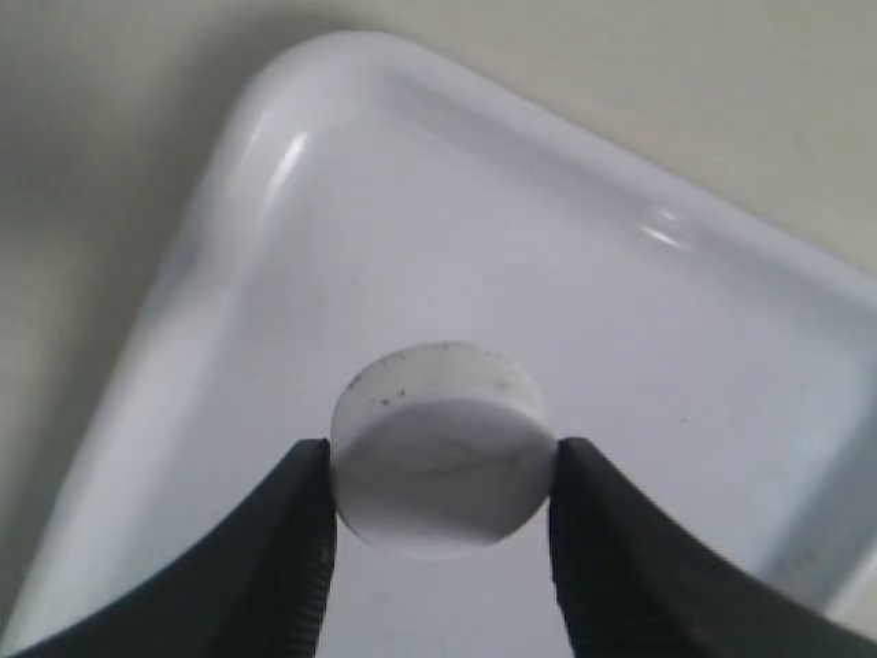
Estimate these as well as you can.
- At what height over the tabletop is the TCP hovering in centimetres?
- Roughly 5.6 cm.
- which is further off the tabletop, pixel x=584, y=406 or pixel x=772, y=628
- Pixel x=772, y=628.
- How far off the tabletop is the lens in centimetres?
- Roughly 16.7 cm.
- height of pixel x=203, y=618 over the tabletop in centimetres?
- Roughly 11.0 cm.
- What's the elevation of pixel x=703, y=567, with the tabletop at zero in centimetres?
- Roughly 9.9 cm.
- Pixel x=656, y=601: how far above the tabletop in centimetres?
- Roughly 10.5 cm.
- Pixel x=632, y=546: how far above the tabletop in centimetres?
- Roughly 9.5 cm.
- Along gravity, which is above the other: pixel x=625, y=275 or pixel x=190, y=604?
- Pixel x=190, y=604.
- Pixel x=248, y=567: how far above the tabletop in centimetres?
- Roughly 10.0 cm.
